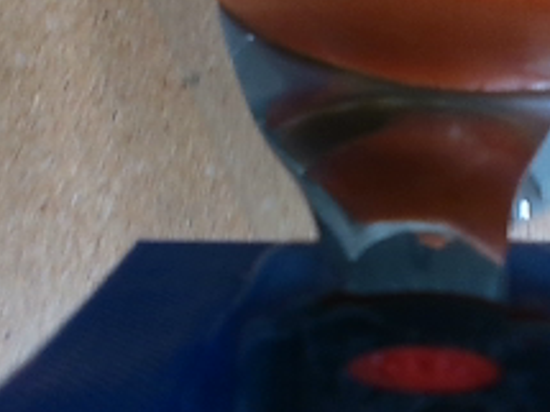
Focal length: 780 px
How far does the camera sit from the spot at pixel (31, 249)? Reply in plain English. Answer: Approximately 10.9 in.
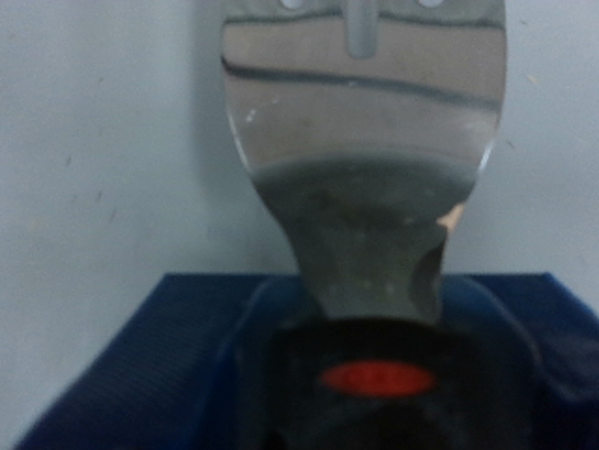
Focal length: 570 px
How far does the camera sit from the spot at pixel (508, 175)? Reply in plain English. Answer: Approximately 4.8 in.
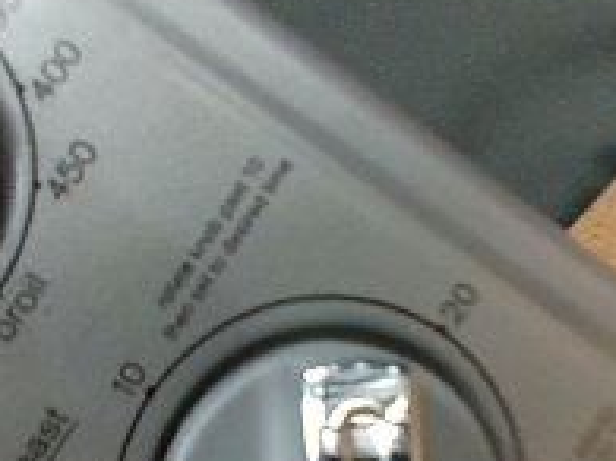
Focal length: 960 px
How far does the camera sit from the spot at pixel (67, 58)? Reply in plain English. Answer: Approximately 3.8 in.
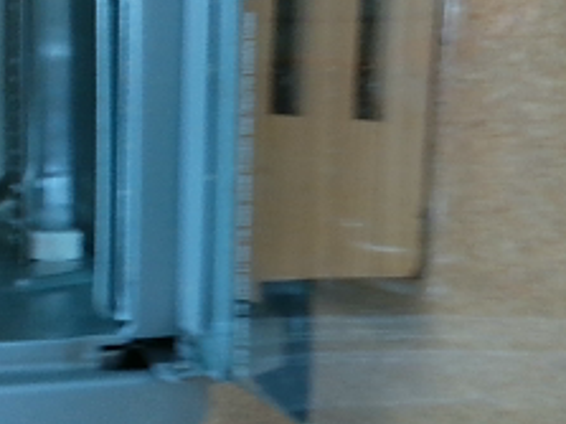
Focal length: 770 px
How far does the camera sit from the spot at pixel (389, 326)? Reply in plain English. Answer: Approximately 9.4 in.
